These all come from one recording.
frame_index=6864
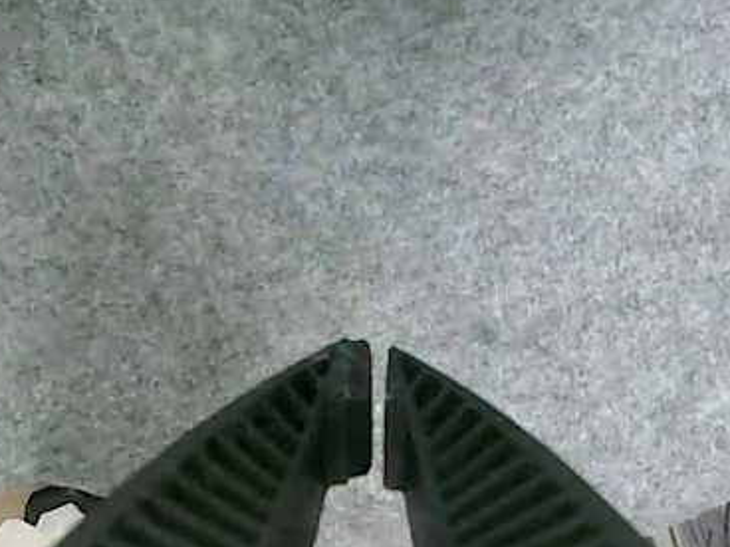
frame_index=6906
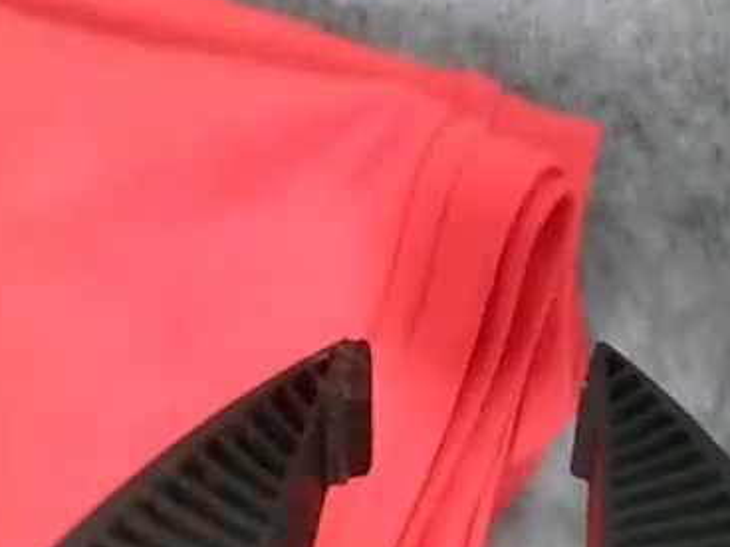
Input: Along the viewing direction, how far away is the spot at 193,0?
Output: 6.3 inches
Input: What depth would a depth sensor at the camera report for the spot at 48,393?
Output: 6.7 inches
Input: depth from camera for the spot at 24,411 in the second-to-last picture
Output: 10.3 inches
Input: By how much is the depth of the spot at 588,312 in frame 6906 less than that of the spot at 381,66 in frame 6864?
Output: 2.8 inches
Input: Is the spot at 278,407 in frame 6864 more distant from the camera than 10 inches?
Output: Nope
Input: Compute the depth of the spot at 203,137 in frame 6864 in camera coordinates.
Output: 9.7 inches
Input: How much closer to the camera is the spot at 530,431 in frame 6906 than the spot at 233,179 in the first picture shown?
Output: 3.1 inches
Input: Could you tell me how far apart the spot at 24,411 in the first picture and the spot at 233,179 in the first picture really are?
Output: 3.4 inches
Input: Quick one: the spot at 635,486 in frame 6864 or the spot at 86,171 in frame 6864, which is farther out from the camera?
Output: The spot at 635,486 in frame 6864
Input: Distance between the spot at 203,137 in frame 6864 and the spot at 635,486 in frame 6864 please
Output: 6.9 inches
